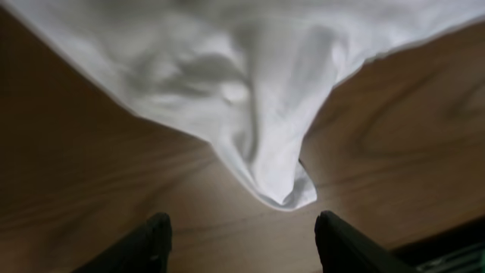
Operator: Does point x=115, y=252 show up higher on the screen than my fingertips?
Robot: No.
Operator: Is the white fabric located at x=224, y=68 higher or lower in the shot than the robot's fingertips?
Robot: The white fabric located at x=224, y=68 is higher in the shot.
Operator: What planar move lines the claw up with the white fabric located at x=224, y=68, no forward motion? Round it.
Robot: Adjust 0.01 m left and 0.04 m up.
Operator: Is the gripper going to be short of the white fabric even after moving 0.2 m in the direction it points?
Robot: No
